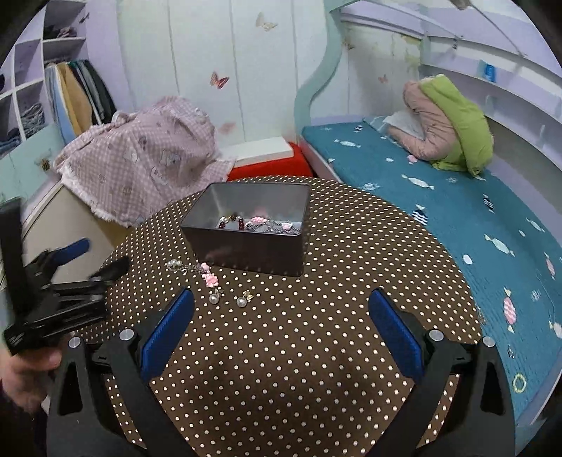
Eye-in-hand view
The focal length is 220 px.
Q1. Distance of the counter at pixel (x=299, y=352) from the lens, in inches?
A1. 7.2 in

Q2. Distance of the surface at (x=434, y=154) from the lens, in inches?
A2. 36.4 in

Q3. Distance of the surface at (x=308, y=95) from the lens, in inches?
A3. 50.9 in

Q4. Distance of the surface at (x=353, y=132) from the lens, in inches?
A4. 52.6 in

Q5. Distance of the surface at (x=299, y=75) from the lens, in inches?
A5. 47.1 in

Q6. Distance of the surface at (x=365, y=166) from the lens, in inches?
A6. 39.0 in

